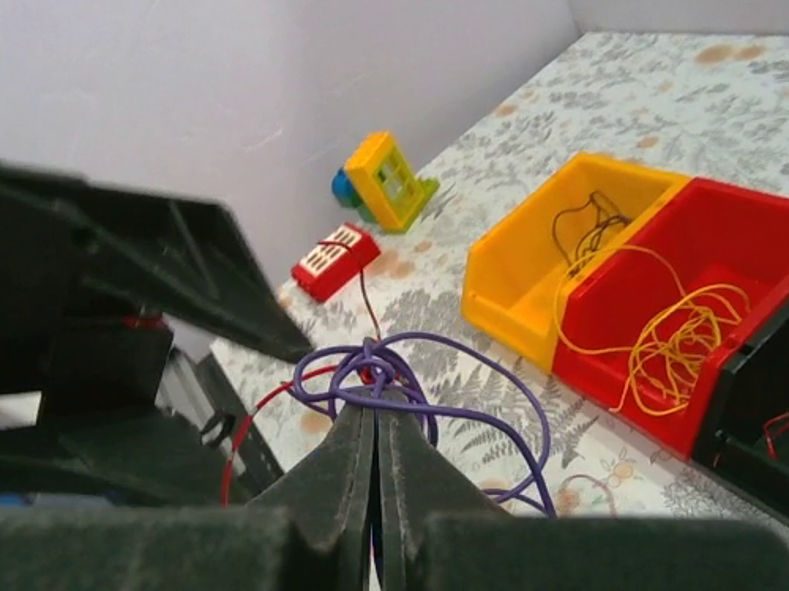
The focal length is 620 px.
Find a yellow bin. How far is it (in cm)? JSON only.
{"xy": [598, 199], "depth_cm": 55.7}
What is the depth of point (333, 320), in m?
0.709
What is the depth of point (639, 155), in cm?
64.6
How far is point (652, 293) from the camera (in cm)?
47.4
